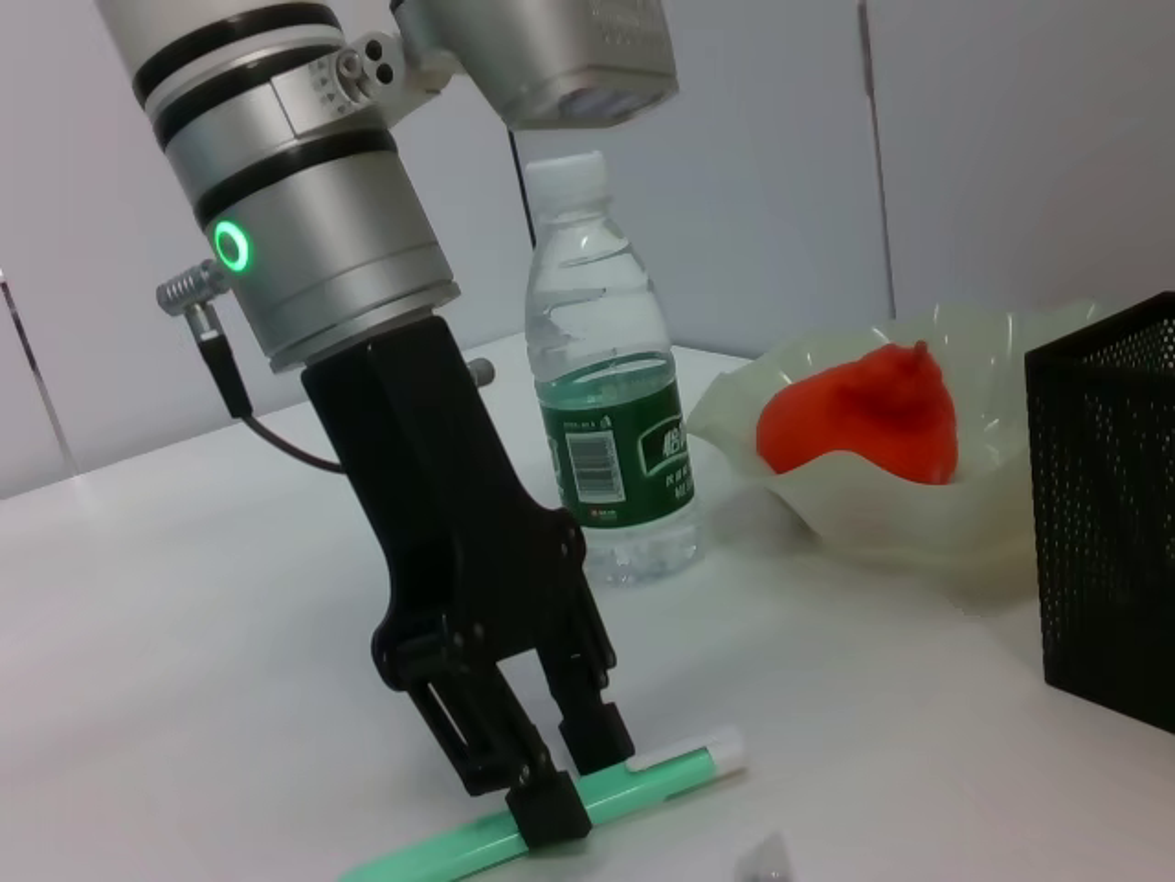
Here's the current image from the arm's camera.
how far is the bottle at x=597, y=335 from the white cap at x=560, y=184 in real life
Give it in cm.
6 centimeters
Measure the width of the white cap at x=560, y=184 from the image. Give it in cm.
2 centimeters
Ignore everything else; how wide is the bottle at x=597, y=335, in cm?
6 centimeters
